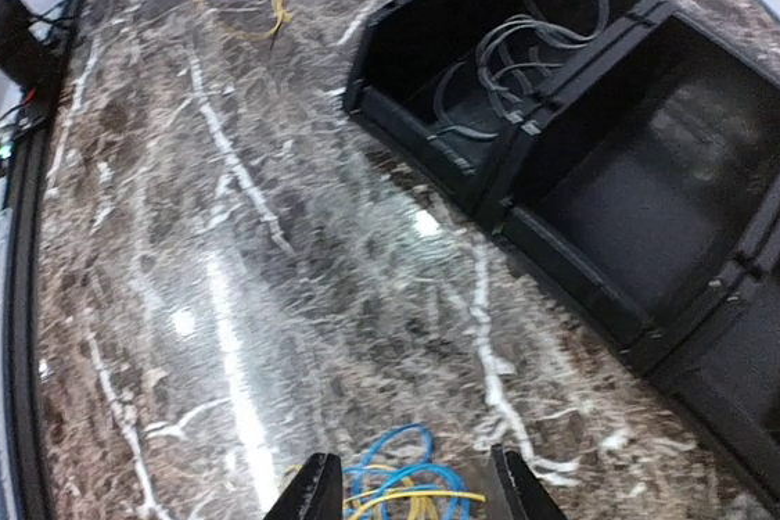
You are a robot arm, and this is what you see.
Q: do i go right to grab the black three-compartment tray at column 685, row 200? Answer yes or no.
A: yes
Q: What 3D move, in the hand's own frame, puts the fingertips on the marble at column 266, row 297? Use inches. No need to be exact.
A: It's 4 inches to the left, 3 inches down and 7 inches forward in the gripper's frame.
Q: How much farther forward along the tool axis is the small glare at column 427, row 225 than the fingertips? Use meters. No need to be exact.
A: 0.20 meters.
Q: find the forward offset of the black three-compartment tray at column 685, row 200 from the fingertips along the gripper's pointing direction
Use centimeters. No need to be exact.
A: 18 centimeters.
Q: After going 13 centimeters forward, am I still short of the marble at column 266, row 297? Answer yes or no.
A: yes
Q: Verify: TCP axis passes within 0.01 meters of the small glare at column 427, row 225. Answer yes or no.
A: no
